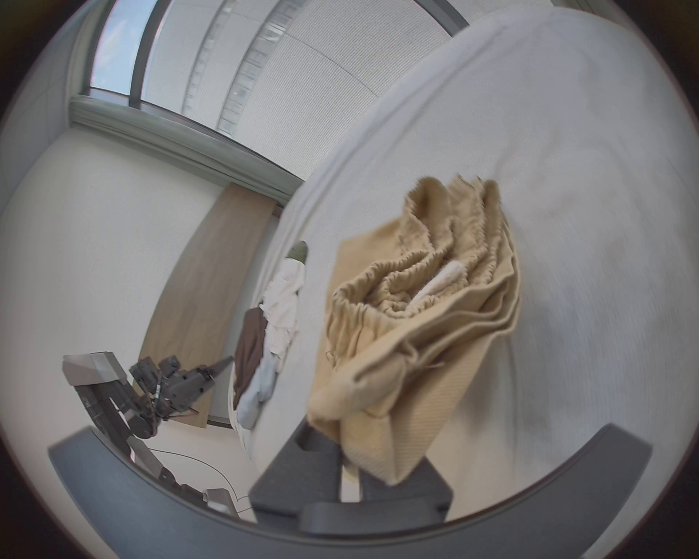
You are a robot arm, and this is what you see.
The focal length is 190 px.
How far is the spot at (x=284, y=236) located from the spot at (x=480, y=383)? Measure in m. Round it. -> 0.90
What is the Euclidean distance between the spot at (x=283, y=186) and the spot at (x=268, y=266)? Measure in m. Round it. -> 0.66
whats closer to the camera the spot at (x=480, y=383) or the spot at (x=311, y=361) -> spot at (x=480, y=383)
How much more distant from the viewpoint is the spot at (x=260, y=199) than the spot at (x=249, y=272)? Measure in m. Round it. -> 0.20
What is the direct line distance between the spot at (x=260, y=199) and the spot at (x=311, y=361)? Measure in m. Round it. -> 1.34
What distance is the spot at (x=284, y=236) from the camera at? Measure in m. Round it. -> 0.86
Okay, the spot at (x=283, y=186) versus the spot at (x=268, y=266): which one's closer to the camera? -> spot at (x=268, y=266)
